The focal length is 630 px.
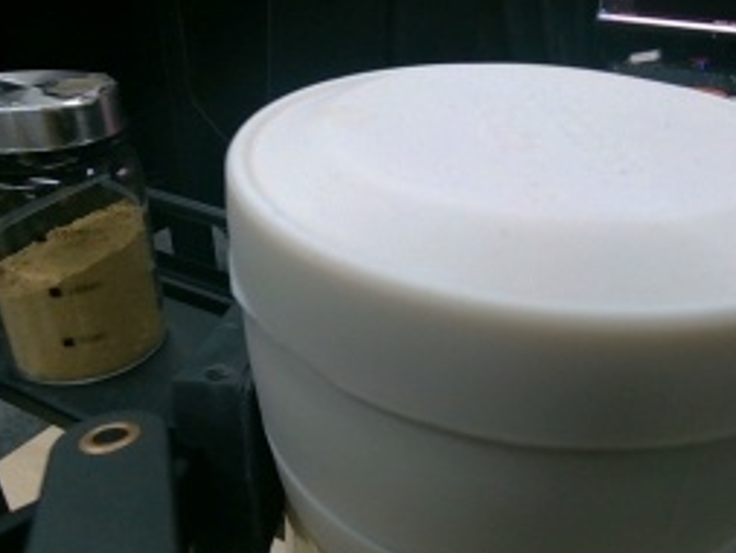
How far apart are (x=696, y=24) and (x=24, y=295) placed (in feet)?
5.775

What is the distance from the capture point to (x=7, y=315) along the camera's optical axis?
0.249 m

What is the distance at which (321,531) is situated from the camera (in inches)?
2.71

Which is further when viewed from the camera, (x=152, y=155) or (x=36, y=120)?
(x=152, y=155)

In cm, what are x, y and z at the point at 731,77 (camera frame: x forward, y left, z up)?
(146.2, -89.7, 49.3)

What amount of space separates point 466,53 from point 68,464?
203.3 centimetres

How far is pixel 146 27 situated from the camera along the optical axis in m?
1.514

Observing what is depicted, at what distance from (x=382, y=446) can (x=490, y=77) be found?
1.99 inches

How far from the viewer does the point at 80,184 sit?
227mm

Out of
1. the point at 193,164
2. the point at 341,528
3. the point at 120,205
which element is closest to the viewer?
the point at 341,528

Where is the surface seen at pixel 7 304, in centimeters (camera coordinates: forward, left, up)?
(24.5, 13.0, -1.0)

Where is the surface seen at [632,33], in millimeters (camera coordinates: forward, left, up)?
(1665, -731, 672)

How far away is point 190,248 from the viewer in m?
1.734

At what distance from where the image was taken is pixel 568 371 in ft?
0.143

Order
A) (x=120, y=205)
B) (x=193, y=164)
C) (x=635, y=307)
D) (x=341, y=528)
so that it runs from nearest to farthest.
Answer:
1. (x=635, y=307)
2. (x=341, y=528)
3. (x=120, y=205)
4. (x=193, y=164)

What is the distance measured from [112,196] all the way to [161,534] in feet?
0.662

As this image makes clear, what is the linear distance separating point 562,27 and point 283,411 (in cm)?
196.4

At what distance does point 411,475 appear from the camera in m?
0.054

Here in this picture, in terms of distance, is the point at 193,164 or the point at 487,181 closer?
the point at 487,181

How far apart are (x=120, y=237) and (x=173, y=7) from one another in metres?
1.387

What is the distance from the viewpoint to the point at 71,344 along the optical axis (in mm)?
248

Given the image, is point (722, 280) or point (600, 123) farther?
point (600, 123)

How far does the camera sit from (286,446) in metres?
0.067
